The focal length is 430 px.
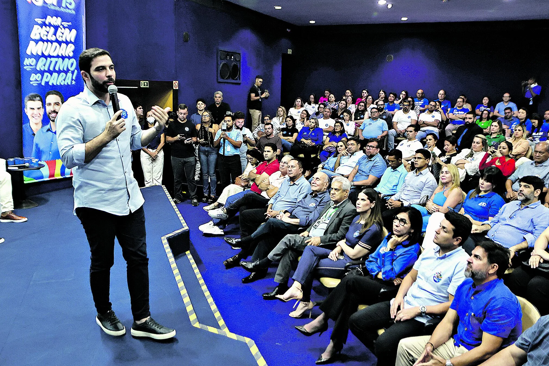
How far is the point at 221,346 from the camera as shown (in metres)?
2.34

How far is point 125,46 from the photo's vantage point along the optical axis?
22.3ft

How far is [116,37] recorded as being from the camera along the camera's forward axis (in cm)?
663

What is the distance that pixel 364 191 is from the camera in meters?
3.49

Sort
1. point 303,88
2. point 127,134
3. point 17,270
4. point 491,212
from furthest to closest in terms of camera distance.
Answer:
point 303,88 > point 491,212 > point 17,270 > point 127,134

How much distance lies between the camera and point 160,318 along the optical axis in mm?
2608

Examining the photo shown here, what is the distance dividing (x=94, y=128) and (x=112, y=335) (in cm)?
113

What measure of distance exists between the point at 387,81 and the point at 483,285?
10519 mm

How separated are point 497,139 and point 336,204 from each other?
3.72 meters

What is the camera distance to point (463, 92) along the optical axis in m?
11.2

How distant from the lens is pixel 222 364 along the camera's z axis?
219 centimetres

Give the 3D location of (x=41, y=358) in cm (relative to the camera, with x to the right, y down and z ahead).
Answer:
(-117, 88, 214)

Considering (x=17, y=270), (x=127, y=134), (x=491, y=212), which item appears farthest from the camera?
(x=491, y=212)

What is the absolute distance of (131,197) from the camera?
2.11 metres

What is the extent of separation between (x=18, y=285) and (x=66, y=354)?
1.11 meters

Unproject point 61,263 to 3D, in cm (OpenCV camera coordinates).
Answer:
(-170, 64, 341)

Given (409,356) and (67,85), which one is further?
(67,85)

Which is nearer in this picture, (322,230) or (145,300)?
(145,300)

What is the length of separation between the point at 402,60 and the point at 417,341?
34.7 feet

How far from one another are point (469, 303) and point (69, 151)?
208cm

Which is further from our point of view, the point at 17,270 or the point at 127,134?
the point at 17,270

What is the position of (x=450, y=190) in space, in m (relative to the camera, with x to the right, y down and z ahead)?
(1.72, 0.07, 4.19)

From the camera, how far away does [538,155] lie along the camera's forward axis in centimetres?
446
